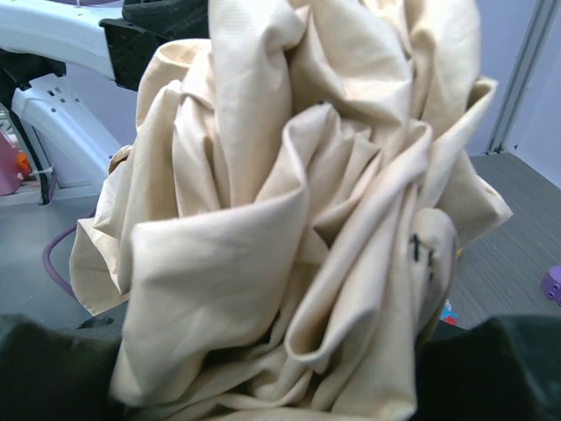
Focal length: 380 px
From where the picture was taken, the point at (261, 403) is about 0.06 metres away.
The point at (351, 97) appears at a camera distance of 0.07 metres.
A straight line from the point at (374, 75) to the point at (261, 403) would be 0.06 metres long.
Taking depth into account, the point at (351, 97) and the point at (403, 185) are 0.02 metres apart.
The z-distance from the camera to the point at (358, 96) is 0.07 metres.
